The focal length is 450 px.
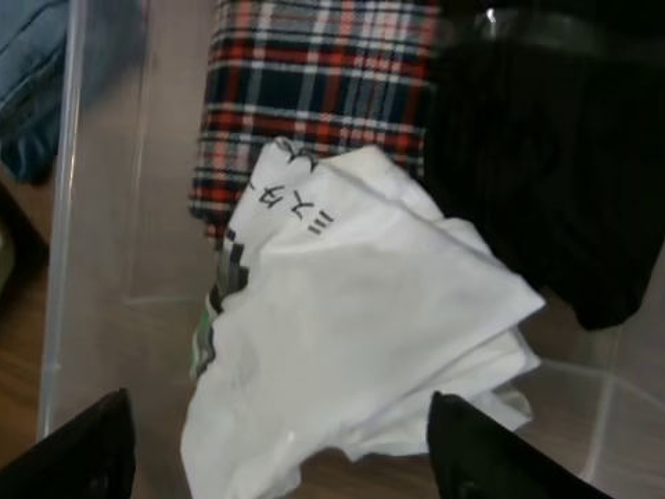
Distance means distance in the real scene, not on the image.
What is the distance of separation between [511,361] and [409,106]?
131 mm

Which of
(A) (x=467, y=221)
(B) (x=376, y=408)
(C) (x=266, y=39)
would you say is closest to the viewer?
(B) (x=376, y=408)

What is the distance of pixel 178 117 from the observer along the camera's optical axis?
32.4 cm

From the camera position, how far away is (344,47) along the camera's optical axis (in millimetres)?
231

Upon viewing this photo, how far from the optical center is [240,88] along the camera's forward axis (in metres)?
0.24

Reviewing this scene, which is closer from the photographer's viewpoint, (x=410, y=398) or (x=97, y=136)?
(x=410, y=398)

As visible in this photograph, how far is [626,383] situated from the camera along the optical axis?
0.853ft

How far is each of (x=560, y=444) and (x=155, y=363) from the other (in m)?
0.28

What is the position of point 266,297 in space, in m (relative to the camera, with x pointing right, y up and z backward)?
(-0.031, -0.023, -0.211)

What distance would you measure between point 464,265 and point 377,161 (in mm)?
65

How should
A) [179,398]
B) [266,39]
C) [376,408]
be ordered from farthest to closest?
[179,398]
[266,39]
[376,408]

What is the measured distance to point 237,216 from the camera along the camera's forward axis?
0.23 m

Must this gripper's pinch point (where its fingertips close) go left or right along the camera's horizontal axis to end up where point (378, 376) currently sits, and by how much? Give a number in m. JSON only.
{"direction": "right", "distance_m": 0.028}

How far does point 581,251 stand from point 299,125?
0.14m

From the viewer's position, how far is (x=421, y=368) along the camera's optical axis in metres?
0.19

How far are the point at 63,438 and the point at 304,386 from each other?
134 millimetres

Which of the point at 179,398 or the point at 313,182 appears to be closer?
the point at 313,182

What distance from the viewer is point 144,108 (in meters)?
0.33

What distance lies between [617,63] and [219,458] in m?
0.24

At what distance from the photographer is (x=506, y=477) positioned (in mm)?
66

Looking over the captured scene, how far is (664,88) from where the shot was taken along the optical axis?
0.19 metres

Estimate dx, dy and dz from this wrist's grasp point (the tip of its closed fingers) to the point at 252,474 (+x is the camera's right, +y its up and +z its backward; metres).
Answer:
(-0.025, -0.062, -0.094)

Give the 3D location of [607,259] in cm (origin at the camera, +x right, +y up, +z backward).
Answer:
(11.3, -0.4, -19.5)

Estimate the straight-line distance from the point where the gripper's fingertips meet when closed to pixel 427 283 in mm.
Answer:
115

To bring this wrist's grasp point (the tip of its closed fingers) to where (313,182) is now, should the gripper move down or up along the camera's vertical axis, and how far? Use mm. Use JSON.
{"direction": "up", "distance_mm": 66}

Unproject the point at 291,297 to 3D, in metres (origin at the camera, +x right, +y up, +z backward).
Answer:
(-0.019, -0.022, -0.208)

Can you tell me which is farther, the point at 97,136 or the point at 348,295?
the point at 97,136
